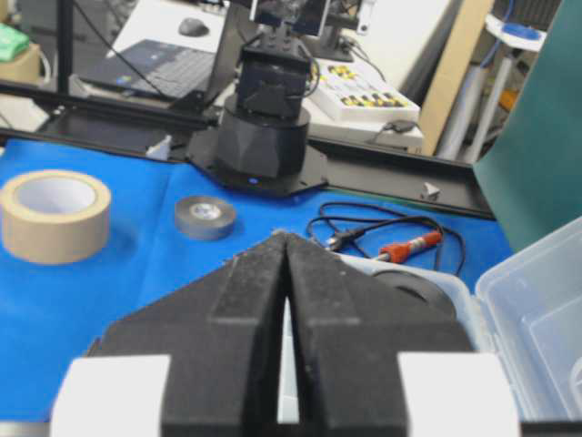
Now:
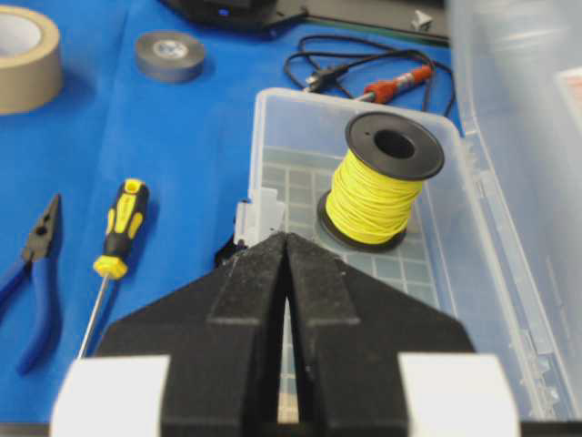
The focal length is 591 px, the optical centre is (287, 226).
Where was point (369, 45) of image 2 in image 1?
[383, 211]
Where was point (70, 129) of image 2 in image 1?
[112, 279]
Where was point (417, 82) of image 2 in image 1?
[429, 245]
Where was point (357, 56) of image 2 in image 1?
[373, 221]
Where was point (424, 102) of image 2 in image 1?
[435, 263]
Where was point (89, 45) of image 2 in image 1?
[133, 207]
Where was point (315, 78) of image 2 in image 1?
[334, 239]
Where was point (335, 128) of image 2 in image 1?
hidden
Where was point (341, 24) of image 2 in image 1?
[357, 193]
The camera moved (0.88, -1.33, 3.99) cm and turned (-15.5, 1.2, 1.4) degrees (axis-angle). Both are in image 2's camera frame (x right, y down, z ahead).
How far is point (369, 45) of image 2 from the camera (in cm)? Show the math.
In image 1: (383, 211)
Lens distortion: small
With the camera's turn undone = (383, 211) rotated by (15.5, -1.2, -1.4) degrees = (372, 44)
Disparity in x = 372 - 369 = 3 px, too small to triangulate
Depth: about 71.7 cm
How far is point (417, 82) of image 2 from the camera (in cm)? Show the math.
In image 1: (429, 245)
Lens distortion: small
With the camera's turn undone = (429, 245) rotated by (15.5, -1.2, -1.4) degrees = (418, 79)
Disparity in y = 79 - 82 = -3 px, too small to triangulate
Depth: about 66.6 cm
